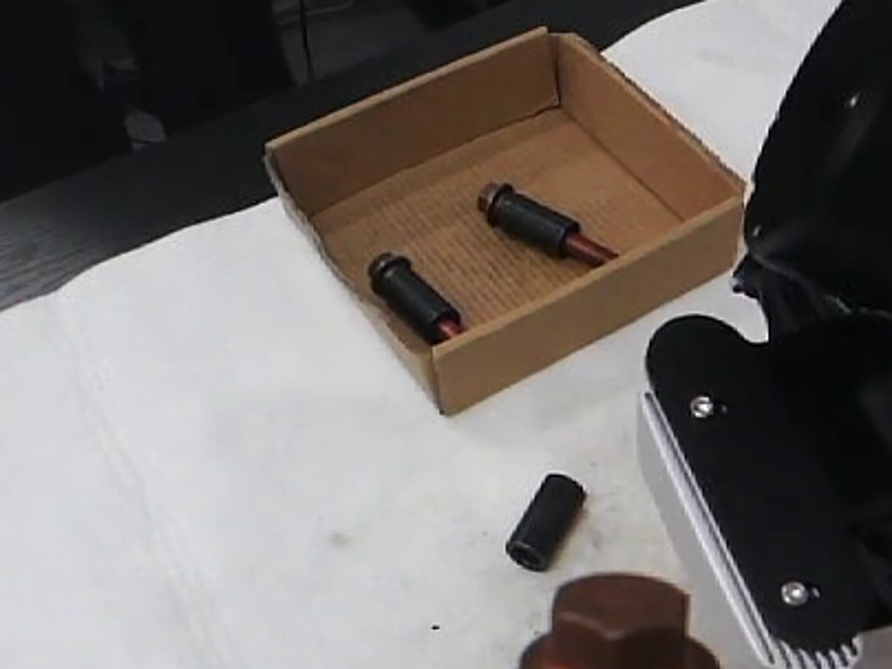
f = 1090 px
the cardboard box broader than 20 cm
No.
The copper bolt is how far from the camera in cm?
10.5 cm.
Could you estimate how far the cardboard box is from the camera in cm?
44.4 cm.
